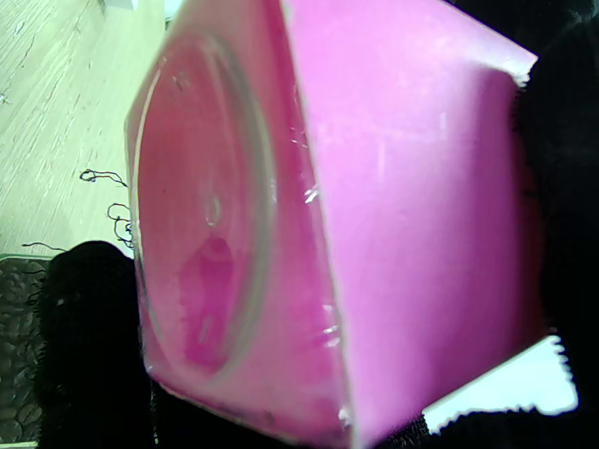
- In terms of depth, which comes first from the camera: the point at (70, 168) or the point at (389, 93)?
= point at (389, 93)
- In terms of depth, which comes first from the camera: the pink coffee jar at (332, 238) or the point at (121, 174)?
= pink coffee jar at (332, 238)
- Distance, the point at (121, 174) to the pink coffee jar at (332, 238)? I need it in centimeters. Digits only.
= 52.3
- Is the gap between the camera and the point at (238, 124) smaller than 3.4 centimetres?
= no
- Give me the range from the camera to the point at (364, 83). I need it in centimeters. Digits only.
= 6.3
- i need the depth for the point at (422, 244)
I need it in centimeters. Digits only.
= 6.2
